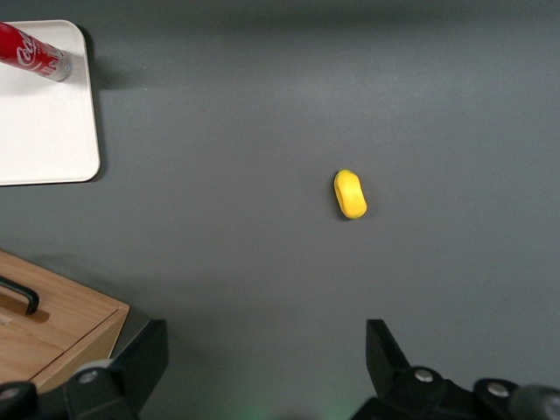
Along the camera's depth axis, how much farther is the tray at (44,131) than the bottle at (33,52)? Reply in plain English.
Relative to the bottle at (33,52), the tray at (44,131) is further back by 0.105 metres.
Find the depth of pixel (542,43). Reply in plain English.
From the viewpoint of this photo, pixel (542,43) is 0.580 metres away.
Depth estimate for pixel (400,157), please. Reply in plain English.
The estimated depth of pixel (400,157) from the camera is 0.601 metres.
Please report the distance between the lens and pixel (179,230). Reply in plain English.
Seen from the camera, pixel (179,230) lies at a depth of 0.613 metres.
